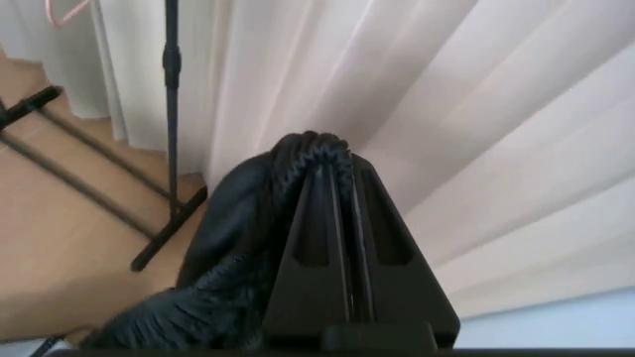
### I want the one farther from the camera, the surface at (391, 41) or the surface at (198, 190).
It's the surface at (198, 190).

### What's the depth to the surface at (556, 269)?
It's 74.0 centimeters away.

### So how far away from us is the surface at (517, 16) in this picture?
Looks like 44.9 centimeters.

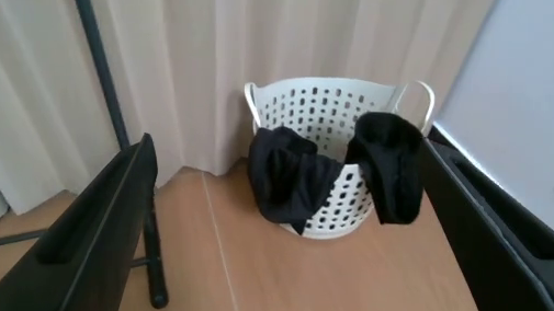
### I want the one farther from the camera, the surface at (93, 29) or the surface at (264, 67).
It's the surface at (264, 67).

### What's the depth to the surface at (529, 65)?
It's 95.3 centimeters away.

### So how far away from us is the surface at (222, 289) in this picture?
Looks like 86.8 centimeters.

